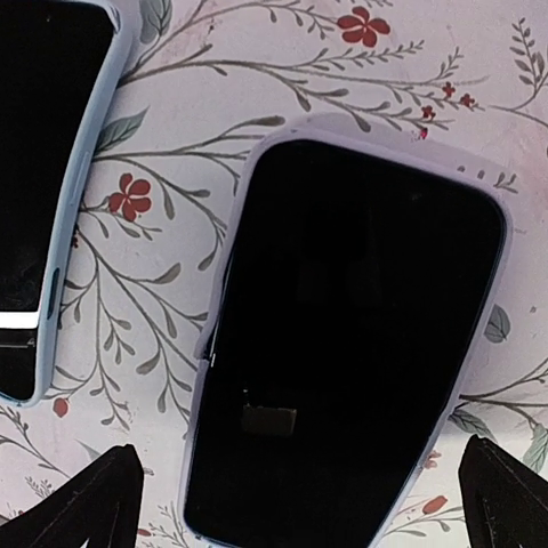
**Question:** Which way should the gripper move sideways to back away from the phone at (x=22, y=88), left or right, from the camera's view?
**Answer:** right

**Question:** Which side of the image centre has room free of the phone at (x=22, y=88), right or left?
**Answer:** right

**Question:** If the goal is to get the light-blue case at (x=98, y=105) nearer the photo's vertical midline, should I tap its right or left side?
**Answer:** left

**Question:** After the wrist spins the camera 180 degrees about its viewing axis, where does the light-blue case at (x=98, y=105) appear, right or left?
**Answer:** right

